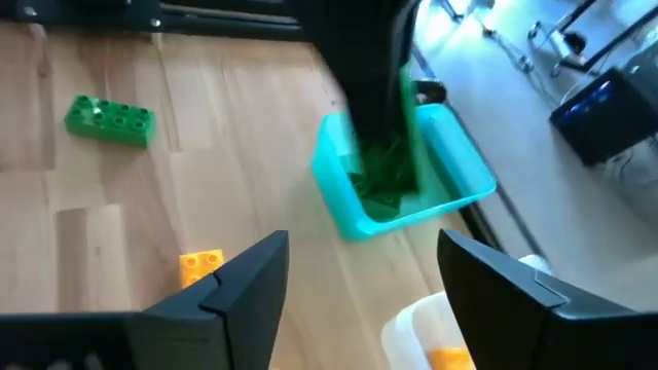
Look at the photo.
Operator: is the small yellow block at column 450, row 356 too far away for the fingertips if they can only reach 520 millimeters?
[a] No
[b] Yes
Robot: a
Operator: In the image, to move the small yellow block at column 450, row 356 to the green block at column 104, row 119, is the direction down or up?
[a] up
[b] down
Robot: a
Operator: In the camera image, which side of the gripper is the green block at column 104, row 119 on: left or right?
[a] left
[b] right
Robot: a
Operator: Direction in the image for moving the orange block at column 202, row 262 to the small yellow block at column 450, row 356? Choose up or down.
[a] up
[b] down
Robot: b
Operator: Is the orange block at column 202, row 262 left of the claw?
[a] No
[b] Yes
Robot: b
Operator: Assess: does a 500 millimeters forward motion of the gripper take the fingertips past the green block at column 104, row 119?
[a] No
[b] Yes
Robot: b
